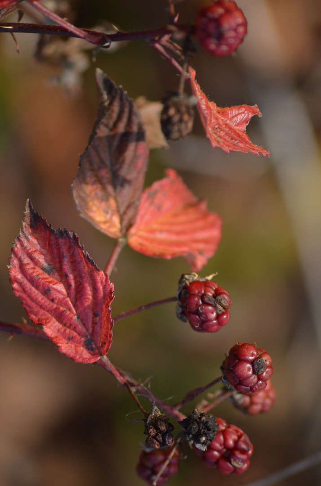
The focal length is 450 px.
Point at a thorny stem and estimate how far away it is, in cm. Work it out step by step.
Pixel: (139, 388)
Endpoints: (98, 359), (182, 419)
Size in pixels = √((182 − 98)² + (419 − 359)²) = 103 px
Real size ≈ 2.2 cm
Depth = focal length × real size / size in pixels = 450 × 2.2 / 103 = 9.6 cm
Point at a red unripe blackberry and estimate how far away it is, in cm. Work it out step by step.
Pixel: (203, 303)
Endpoints: (181, 276), (221, 327)
Size in pixels = √((221 − 181)² + (327 − 276)²) = 65 px
Real size ≈ 1.3 cm
Depth = focal length × real size / size in pixels = 450 × 1.3 / 65 = 9.0 cm
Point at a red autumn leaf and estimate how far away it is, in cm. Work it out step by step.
Pixel: (113, 164)
Endpoints: (108, 235), (111, 80)
Size in pixels = √((111 − 108)² + (235 − 80)²) = 155 px
Real size ≈ 3.5 cm
Depth = focal length × real size / size in pixels = 450 × 3.5 / 155 = 10.2 cm
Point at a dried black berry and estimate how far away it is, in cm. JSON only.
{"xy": [177, 116], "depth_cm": 8.0}
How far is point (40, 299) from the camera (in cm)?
9.3
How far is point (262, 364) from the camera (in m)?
0.088
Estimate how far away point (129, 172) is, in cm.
10.3
